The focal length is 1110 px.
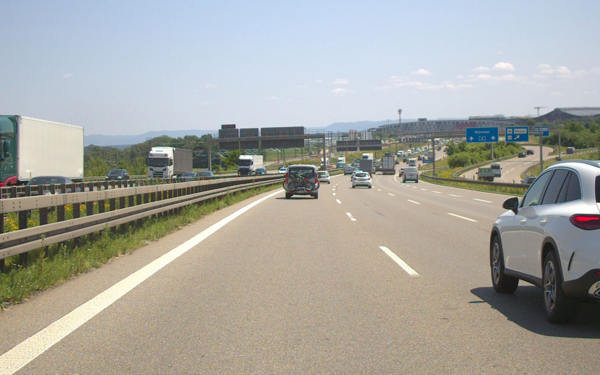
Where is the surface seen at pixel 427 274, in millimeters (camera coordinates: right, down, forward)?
(1886, 1277, 16434)

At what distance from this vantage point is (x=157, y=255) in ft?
63.6

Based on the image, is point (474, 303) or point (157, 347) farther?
point (474, 303)

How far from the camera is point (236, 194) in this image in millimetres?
47877

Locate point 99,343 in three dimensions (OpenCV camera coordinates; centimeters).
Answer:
(-176, 137, 974)

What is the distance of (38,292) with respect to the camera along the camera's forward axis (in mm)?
12898

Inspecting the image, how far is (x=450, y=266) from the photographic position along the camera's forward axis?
17.8 meters

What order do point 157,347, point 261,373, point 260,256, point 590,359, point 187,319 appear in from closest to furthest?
1. point 261,373
2. point 590,359
3. point 157,347
4. point 187,319
5. point 260,256

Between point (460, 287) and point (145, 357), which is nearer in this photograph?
point (145, 357)

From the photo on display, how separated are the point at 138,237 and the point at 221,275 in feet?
28.0

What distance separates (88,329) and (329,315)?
2598 mm

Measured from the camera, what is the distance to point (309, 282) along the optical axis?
1505 cm

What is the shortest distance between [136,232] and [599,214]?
16.7 m

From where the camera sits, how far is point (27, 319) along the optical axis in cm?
1120

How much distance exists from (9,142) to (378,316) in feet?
132

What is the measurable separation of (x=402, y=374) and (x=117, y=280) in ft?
24.4

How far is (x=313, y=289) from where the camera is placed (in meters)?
14.3

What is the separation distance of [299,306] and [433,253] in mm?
8153

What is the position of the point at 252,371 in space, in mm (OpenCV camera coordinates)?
(-360, 1395, 8435)

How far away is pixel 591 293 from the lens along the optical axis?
9.38 metres

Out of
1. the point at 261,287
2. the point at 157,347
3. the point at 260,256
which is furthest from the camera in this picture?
the point at 260,256

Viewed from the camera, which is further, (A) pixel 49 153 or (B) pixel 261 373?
(A) pixel 49 153

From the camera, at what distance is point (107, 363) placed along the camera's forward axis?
28.6 feet
